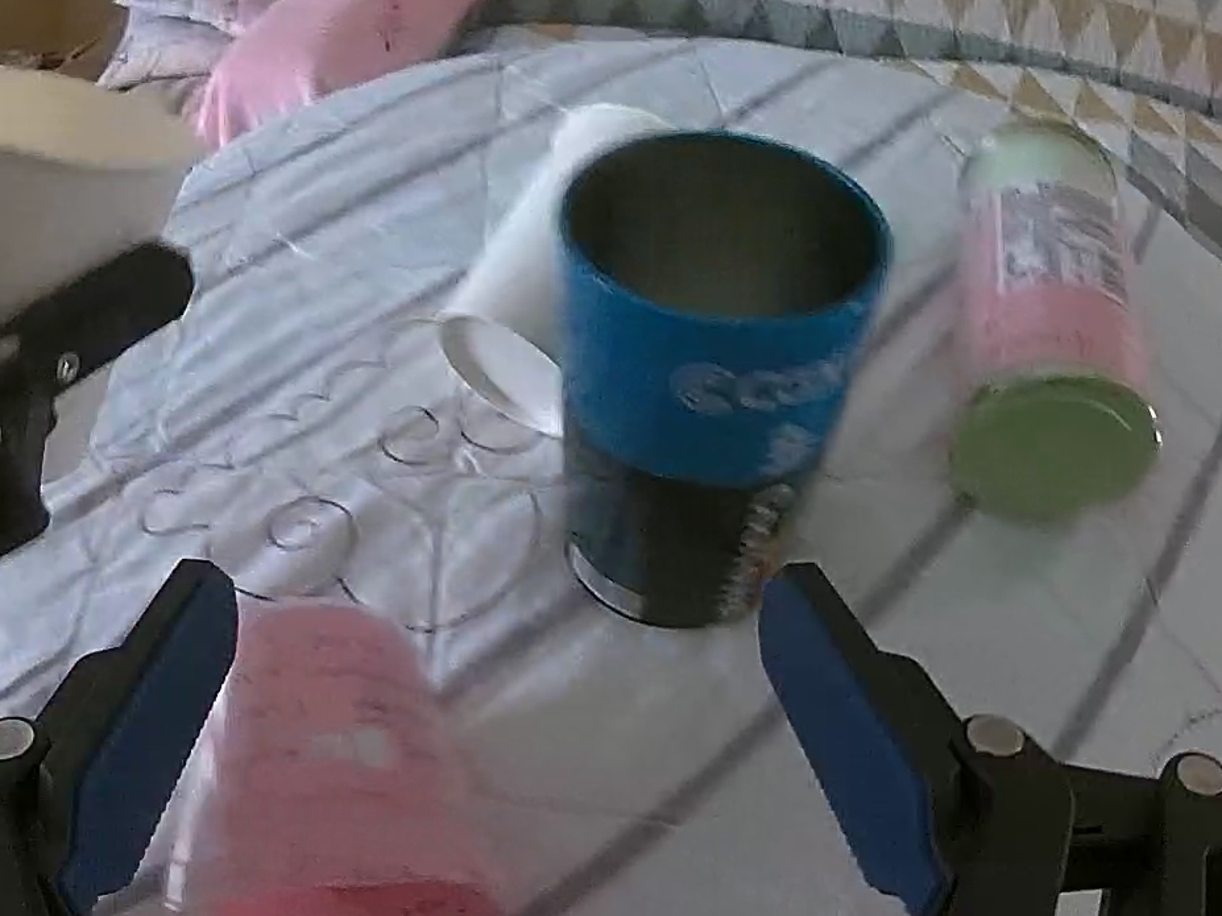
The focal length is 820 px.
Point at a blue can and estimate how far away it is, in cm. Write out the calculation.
Pixel: (724, 266)
Edges: (563, 379), (850, 379)
Span in pixels = 850 - 563 = 287 px
True span ~ 5.6 cm
Distance from the camera = focal length * true span / span in pixels = 820 * 5.6 / 287 = 16.0 cm
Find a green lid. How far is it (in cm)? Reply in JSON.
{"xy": [1047, 446], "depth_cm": 18.4}
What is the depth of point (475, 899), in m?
0.130
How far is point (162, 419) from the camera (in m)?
0.270
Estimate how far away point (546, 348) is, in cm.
21.4
